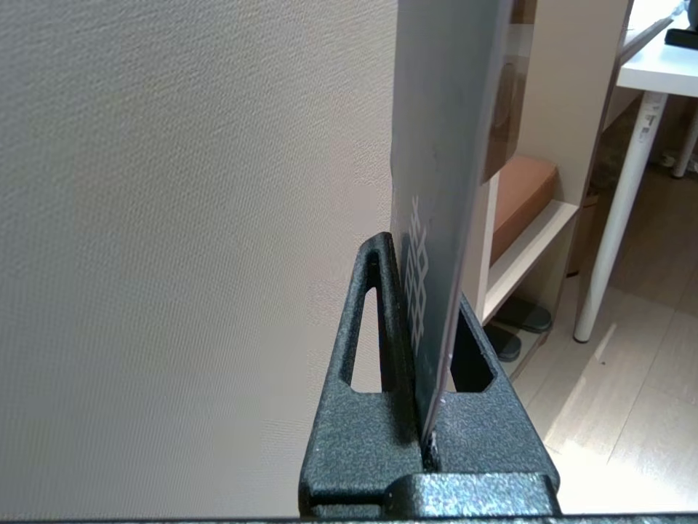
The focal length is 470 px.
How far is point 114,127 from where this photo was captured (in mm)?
142

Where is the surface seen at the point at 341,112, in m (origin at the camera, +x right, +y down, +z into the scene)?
(-0.003, -0.066, 0.213)

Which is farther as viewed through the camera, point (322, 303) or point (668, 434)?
point (668, 434)

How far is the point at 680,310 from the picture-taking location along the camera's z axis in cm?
135.0

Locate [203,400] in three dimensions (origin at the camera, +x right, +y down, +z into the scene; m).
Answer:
(-0.065, 0.062, 0.214)

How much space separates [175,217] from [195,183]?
0.01 metres

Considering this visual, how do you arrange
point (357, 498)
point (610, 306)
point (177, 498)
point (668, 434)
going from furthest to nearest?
point (610, 306)
point (668, 434)
point (177, 498)
point (357, 498)

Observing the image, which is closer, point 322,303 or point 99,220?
point 99,220

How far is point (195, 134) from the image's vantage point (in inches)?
6.40

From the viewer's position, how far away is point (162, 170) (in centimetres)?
15.8

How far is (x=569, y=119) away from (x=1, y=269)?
1.02m

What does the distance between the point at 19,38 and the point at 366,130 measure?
144 mm

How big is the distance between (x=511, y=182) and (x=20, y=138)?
0.97m

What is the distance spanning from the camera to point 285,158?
19.7 centimetres

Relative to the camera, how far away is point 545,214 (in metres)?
1.05

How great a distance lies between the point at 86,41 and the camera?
12.9 centimetres

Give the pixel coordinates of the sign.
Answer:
[448,145]

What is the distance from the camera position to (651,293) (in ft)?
4.62
